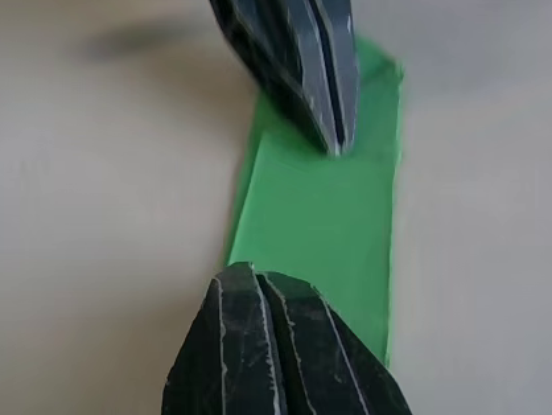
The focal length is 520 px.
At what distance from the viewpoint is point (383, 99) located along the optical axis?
0.463 feet

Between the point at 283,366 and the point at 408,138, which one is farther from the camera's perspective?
the point at 408,138

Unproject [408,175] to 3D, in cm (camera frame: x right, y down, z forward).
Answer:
(3.2, -0.8, 12.8)

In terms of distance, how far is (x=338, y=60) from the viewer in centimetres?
12.1

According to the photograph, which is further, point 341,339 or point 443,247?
point 443,247

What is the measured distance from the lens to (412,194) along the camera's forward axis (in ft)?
0.41

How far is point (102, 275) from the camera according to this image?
0.11 meters

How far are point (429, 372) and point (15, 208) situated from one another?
0.325 feet

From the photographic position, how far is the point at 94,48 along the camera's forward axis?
0.496ft

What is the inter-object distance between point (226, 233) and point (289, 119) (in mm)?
34

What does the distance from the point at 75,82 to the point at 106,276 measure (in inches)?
2.53

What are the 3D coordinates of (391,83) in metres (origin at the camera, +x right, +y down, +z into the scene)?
(0.031, -0.033, 0.144)

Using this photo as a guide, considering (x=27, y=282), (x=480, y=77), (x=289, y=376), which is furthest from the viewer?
(x=480, y=77)

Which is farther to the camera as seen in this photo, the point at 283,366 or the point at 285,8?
the point at 285,8

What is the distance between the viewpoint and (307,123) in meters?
0.13

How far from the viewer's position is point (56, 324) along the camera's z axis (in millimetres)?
101

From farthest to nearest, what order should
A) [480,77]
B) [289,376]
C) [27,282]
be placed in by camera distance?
1. [480,77]
2. [27,282]
3. [289,376]

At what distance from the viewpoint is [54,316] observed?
0.10m

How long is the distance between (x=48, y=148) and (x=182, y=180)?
37 millimetres

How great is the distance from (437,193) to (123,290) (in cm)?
7.5

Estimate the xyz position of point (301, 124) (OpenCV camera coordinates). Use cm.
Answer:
(0.6, -2.0, 12.9)

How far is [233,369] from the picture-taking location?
0.207ft

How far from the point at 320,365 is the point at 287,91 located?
74mm
